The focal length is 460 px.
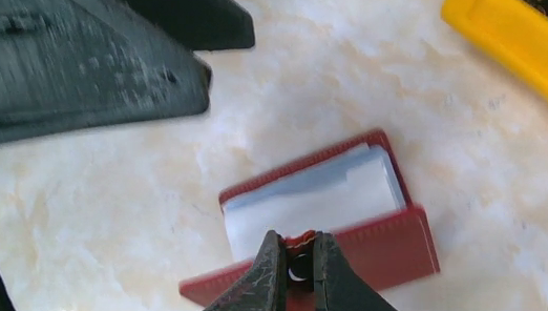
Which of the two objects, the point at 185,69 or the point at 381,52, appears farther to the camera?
the point at 381,52

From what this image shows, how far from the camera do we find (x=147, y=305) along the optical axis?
10.78 inches

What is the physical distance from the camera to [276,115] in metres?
0.278

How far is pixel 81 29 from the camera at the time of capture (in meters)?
0.098

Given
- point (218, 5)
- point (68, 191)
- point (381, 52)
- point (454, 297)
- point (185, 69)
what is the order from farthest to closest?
point (68, 191)
point (381, 52)
point (454, 297)
point (218, 5)
point (185, 69)

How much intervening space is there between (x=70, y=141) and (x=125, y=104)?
0.798ft

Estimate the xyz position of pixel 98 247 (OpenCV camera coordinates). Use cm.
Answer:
(-11.0, 5.8, 29.5)

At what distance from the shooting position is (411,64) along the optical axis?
257 millimetres

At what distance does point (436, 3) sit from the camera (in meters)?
0.262

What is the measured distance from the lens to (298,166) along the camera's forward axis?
0.866ft

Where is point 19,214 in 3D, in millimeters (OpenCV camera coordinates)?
(-171, 41, 323)

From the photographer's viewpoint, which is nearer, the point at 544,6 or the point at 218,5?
the point at 218,5

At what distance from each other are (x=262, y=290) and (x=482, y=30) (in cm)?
18.3

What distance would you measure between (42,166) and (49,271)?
0.238 feet

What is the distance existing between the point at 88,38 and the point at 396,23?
0.684ft

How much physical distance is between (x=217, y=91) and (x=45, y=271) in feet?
0.527

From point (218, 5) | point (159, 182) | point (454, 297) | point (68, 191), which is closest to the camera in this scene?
point (218, 5)

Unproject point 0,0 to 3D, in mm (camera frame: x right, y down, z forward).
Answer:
(-53, -30, 96)

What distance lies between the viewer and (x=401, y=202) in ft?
0.720

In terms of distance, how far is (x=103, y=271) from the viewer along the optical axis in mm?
289

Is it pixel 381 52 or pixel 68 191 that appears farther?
pixel 68 191

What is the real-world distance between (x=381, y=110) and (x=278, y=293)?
0.181m

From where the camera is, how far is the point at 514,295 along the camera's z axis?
0.209m
